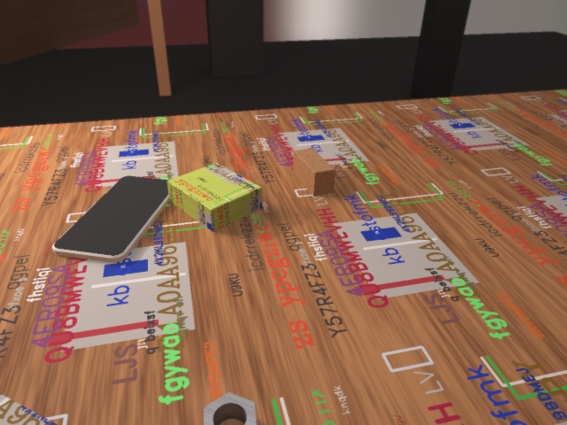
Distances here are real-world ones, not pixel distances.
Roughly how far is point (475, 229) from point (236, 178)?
0.883ft

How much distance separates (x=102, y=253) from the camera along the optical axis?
1.430 ft

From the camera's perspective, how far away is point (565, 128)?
29.44 inches

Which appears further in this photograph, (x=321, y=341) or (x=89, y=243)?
(x=89, y=243)

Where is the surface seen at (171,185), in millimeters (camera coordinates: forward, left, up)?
(513, 125, 30)

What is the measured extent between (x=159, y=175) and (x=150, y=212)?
0.10m

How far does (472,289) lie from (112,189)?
405mm

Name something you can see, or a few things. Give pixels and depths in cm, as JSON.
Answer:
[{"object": "box", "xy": [214, 196], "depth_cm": 49.0}]

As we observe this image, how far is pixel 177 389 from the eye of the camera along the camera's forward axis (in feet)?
1.05

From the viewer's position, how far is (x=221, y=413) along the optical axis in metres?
0.29

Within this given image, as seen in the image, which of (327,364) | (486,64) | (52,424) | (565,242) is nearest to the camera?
(52,424)

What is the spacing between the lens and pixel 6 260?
43.8 cm

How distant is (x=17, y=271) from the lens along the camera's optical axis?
425 mm

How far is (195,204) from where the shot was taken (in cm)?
48.8

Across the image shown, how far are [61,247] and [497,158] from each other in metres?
0.57

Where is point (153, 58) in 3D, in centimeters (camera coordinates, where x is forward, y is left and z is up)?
(407.0, 115.1, 136.3)

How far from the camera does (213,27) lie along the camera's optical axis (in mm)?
3419

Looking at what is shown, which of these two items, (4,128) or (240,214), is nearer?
(240,214)
